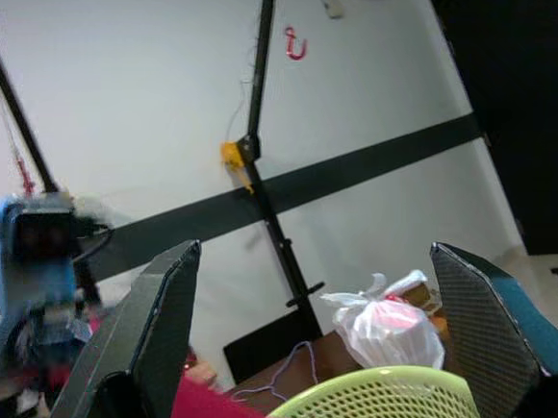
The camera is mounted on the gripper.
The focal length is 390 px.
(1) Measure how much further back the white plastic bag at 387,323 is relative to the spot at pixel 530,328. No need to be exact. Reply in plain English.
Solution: Measured from the camera, the white plastic bag at 387,323 sits behind the spot at pixel 530,328 by 60 centimetres.
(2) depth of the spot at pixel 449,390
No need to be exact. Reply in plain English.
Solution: In camera coordinates, the spot at pixel 449,390 has a depth of 45 centimetres.
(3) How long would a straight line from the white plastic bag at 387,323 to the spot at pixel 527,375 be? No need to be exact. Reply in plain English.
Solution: Measured in 3D, the distance from the white plastic bag at 387,323 to the spot at pixel 527,375 is 64 centimetres.
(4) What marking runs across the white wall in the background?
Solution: A broad dark stripe runs across the white wall.
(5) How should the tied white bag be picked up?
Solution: Gently, by its knotted top
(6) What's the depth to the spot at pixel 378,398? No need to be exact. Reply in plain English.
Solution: From the lens, the spot at pixel 378,398 is about 53 centimetres away.
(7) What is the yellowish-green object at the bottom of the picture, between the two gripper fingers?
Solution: A plastic basket
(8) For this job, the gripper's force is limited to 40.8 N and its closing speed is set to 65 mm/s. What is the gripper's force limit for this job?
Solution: The gripper's force limit is 40.8 N.
